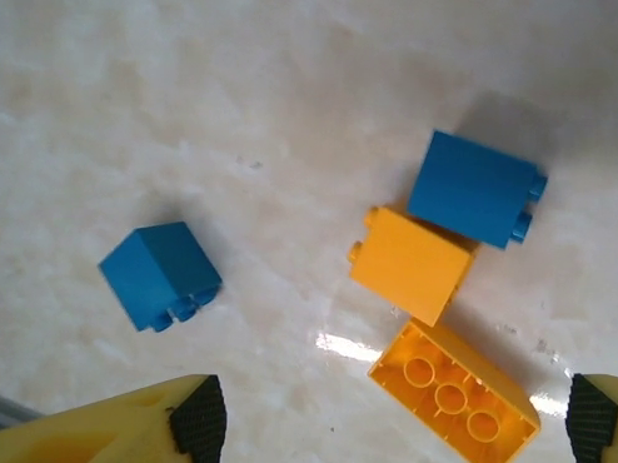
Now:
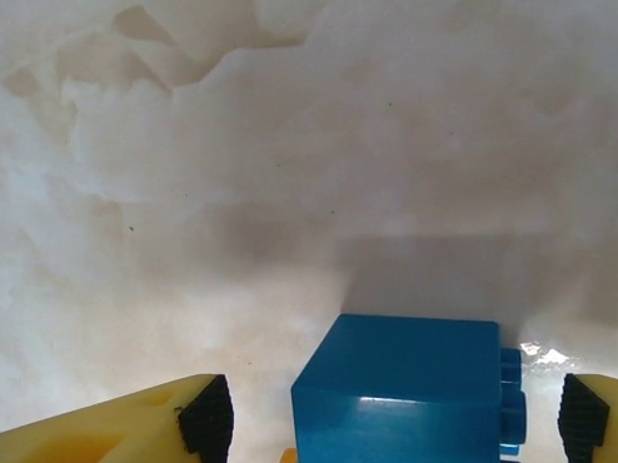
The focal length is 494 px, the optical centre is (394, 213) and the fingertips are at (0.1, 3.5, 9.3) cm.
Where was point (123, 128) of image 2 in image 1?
out of view
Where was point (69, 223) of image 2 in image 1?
[316, 34]
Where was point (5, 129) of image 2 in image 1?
out of view
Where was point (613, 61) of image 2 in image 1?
out of view
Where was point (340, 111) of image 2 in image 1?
[500, 20]
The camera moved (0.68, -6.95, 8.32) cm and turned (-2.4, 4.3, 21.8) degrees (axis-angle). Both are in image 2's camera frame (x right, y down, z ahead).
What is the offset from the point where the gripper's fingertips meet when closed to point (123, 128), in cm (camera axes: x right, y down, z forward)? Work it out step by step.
Same point in image 1: out of view, so can't triangulate
Depth by eye ~ 11.9 cm
Right of the camera = (x - centre x) * depth / focal length = (123 - 394) * 11.9 / 494 = -6.5 cm
Down from the camera = (y - centre y) * depth / focal length = (128 - 213) * 11.9 / 494 = -2.0 cm
Offset = (right, down, depth) - fingertips = (-6.5, -2.0, 11.9) - (0.1, 3.5, 9.3) = (-6.6, -5.5, 2.6) cm
Would closing now pinch that exact spot? no
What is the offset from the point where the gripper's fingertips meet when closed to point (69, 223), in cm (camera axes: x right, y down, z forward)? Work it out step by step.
Same point in image 1: (316, 34)
Lens distortion: small
Without the rotation = (316, 34) rotated by (2.4, -4.3, -21.8) degrees = (209, 58)
Parallax in y = 58 - 223 = -165 px
Pixels from centre = 58 - 213 = -155 px
Depth = (focal length * move down - pixels from centre * move ahead) / parallax = (494 * (-6.95) - (-155) * 8.32) / (-165) = (-3433.3 - (-1289.6)) / (-165) = -2143.7 / (-165) = 13.0 cm
Right of the camera ~ -8.7 cm
Down from the camera ~ 0.3 cm
Offset = (right, down, depth) - fingertips = (-8.7, 0.3, 13.0) - (0.1, 3.5, 9.3) = (-8.8, -3.2, 3.7) cm
Would closing now pinch that exact spot? no
